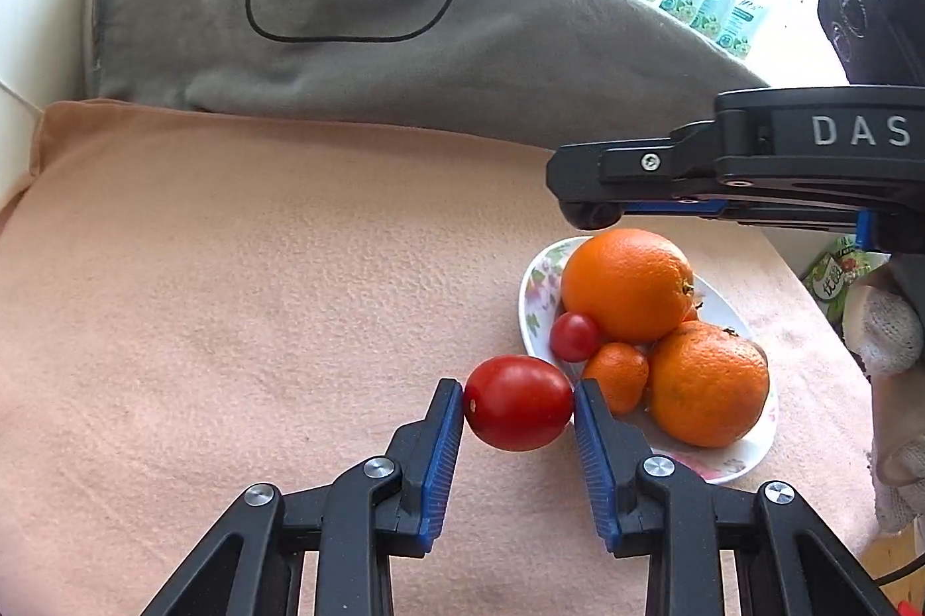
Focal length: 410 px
Between the peach cloth located at column 229, row 309 and the red tomato located at column 519, row 403, the one that comes first in depth is the red tomato.
Measured across, the cherry tomato located at column 574, row 337 comes to 26 millimetres.
Relative to the camera, the small mandarin located at column 617, row 375 sits at a depth of 185 millimetres.
The image puts the flowered dish located at column 739, row 452 at a depth of 185 millimetres.
